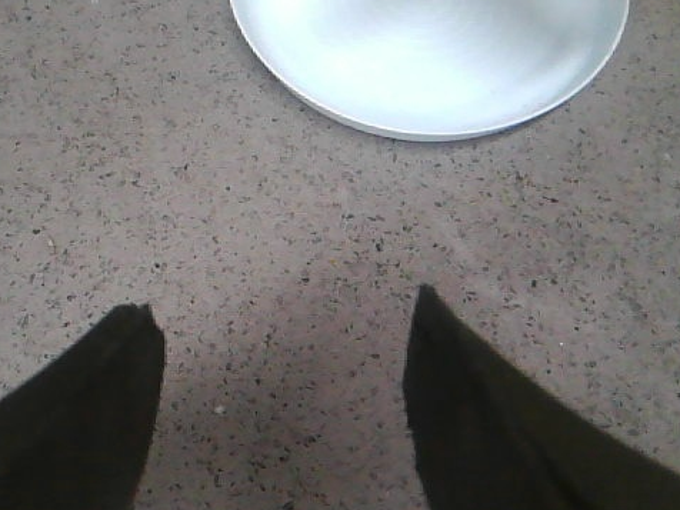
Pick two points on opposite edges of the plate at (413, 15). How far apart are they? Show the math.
Actual size ≈ 17.6 cm
Edges: (233, 12), (626, 12)
Apparent size = 626 - 233 = 393 px
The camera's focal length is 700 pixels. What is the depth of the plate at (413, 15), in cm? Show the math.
Depth = focal length × actual size / apparent size = 700 × 17.6 / 393 = 31.3 cm
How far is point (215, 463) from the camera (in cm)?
25.0
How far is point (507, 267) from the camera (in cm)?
28.0
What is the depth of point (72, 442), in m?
0.086
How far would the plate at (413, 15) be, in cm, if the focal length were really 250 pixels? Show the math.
Depth = focal length × actual size / apparent size = 250 × 17.6 / 393 = 11.2 cm
